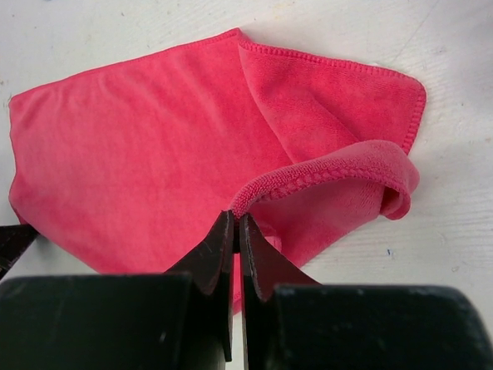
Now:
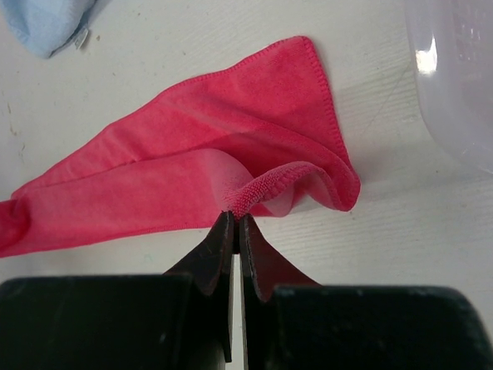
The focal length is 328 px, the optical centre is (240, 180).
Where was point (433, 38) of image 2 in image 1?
out of view
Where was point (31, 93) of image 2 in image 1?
[25, 37]
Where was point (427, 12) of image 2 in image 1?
out of view
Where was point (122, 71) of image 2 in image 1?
[132, 11]
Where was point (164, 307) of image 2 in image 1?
on the gripper
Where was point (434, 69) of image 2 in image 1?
out of view
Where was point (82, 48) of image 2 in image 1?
out of view
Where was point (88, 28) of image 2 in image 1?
out of view
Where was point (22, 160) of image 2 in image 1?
[6, 111]
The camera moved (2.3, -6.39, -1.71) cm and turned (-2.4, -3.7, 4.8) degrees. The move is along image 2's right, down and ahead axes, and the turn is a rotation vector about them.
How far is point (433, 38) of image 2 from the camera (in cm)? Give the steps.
Match in image 1: out of view, so can't triangulate
Depth by eye ≈ 12.0 cm
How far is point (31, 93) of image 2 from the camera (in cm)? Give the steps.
Match in image 1: (25, 37)
Lens distortion: small
Corrected for the turn = (25, 37) rotated by (2.4, 3.7, -4.8) degrees = (39, 44)
Parallax in y = 44 - 93 = -49 px
Pixels from centre = 44 - 180 = -136 px
Depth = (focal length · move down - pixels from centre · move ahead) / parallax = (328 · (-6.39) - (-136) · (-1.71)) / (-49) = (-2095.92 - 232.56) / (-49) = -2328.48 / (-49) = 47.5 cm
